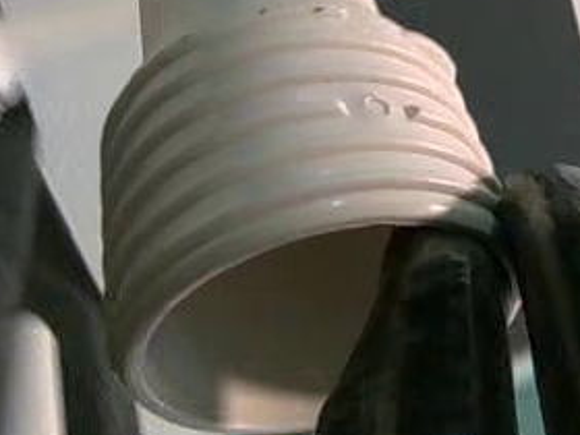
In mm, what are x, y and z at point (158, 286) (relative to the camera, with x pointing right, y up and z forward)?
(-13, -7, 88)

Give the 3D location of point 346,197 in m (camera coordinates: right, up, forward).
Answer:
(0.006, 0.002, 0.082)

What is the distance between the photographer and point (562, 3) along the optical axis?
2.574ft

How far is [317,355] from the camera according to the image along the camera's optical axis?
111 millimetres

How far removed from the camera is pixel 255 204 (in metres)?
0.083

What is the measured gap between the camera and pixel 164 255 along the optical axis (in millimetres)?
87

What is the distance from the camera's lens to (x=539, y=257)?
7.3 centimetres

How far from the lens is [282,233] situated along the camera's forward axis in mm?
82

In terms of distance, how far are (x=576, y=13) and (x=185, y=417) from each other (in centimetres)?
77.4

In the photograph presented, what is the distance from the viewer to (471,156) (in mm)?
90

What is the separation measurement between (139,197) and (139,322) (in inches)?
0.50

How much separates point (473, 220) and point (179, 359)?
0.040 m

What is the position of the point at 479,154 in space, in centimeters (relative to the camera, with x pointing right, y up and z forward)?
(2.2, 0.7, 9.3)

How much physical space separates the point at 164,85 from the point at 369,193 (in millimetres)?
28

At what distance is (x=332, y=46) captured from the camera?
93 millimetres

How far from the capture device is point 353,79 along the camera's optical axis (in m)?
0.090
